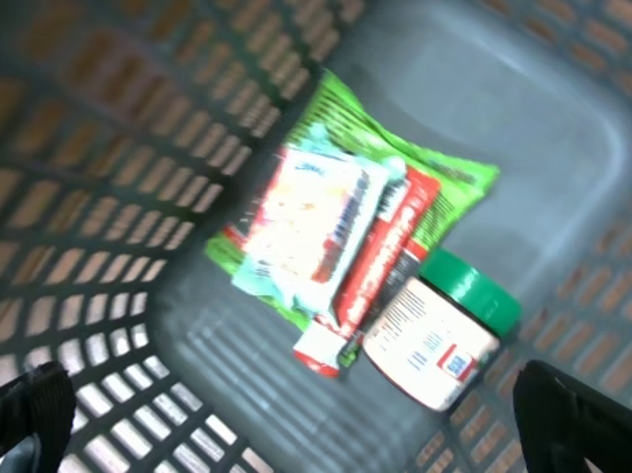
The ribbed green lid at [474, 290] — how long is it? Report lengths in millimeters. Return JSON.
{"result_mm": 63}
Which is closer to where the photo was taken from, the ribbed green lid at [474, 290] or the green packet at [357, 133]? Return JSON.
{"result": "ribbed green lid"}
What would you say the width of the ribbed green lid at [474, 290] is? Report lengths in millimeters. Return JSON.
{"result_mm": 22}
